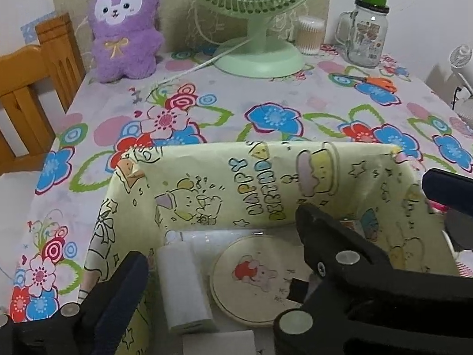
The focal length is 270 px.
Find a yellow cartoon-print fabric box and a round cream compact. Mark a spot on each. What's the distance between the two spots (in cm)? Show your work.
Yellow cartoon-print fabric box: pixel (223, 185), depth ≈ 18.3 cm
Round cream compact: pixel (252, 277), depth ≈ 19.2 cm
Offset in the image plane ≈ 7.1 cm
Depth offset = 19.2 − 18.3 = 0.9 cm
Distance = √(offset in the image plane² + depth offset²) = √(7.1² + 0.9²) = 7.2 cm
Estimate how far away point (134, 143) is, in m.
0.323
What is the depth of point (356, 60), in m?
0.481
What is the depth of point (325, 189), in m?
0.191
